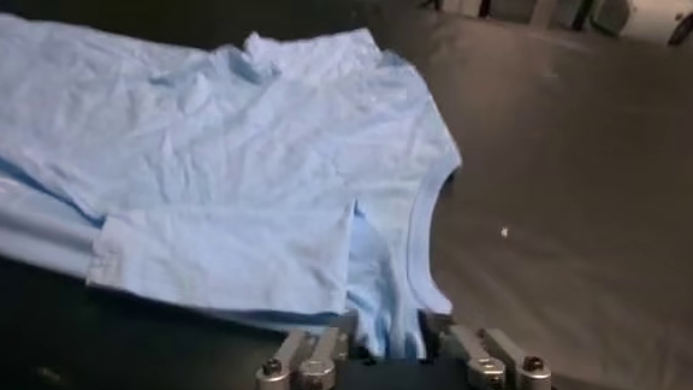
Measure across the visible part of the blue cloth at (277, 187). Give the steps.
Real size ≈ 34.8 cm
Endpoints: (16, 176), (435, 195)
Size in the image = sqrt((435 - 16)^2 + (195 - 176)^2) = 419 px
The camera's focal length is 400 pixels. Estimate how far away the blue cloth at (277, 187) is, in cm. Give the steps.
Distance = focal length * real size / size in the image = 400 * 34.8 / 419 = 33.2 cm
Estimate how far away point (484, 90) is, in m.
0.473
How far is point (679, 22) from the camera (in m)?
2.196
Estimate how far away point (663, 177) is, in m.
0.390
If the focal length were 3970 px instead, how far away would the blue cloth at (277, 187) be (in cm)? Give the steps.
Distance = focal length * real size / size in the image = 3970 * 34.8 / 419 = 329.7 cm
